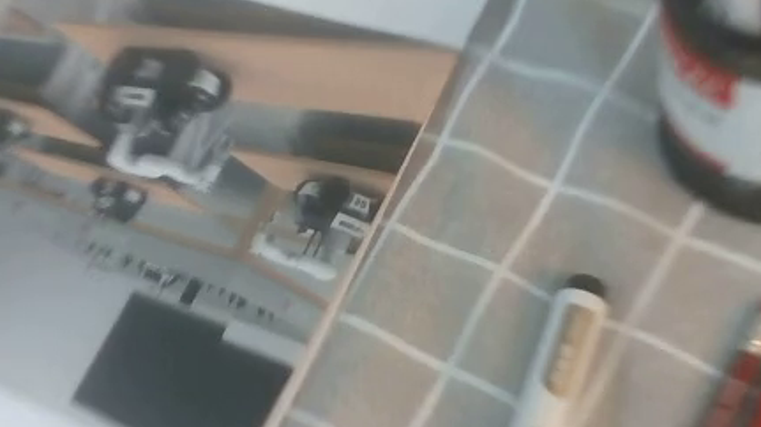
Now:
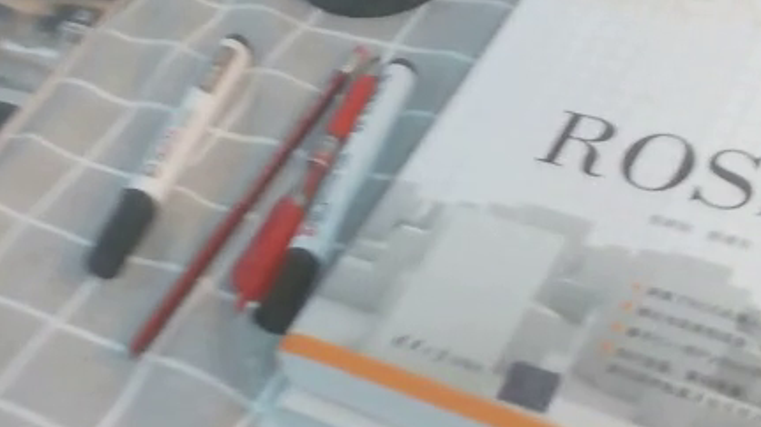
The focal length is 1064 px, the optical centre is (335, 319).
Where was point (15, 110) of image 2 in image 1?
[289, 373]
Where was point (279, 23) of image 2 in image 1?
[644, 236]
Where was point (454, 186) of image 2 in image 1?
out of view
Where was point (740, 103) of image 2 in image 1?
out of view
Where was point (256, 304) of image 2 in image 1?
out of view
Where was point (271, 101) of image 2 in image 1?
[644, 386]
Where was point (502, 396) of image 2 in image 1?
out of view
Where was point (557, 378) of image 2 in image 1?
out of view
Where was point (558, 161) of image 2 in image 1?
out of view
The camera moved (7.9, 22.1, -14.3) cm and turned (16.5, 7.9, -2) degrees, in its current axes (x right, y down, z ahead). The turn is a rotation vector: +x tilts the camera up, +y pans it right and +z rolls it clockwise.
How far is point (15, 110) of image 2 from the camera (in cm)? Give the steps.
Same point in image 1: (289, 373)
Lens distortion: small
With the camera's turn undone = (289, 373) rotated by (-16.5, -7.9, 2) degrees = (124, 693)
Disparity in y = 693 - 110 = 583 px
Pixels from centre = 693 - 319 = 374 px
Depth = (focal length * move down - pixels from centre * move ahead) / disparity = (1064 * 22.1 - 374 * (-14.3)) / 583 = (23514.4 - (-5348.2)) / 583 = 28862.6 / 583 = 49.5 cm
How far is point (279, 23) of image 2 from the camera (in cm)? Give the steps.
Same point in image 1: (644, 236)
Lens distortion: small
With the camera's turn undone = (644, 236) rotated by (-16.5, -7.9, 2) degrees = (491, 553)
Disparity in y = 553 - 23 = 530 px
Pixels from centre = 553 - 319 = 234 px
Depth = (focal length * move down - pixels from centre * move ahead) / disparity = (1064 * 22.1 - 234 * (-14.3)) / 530 = (23514.4 - (-3346.2)) / 530 = 26860.6 / 530 = 50.7 cm
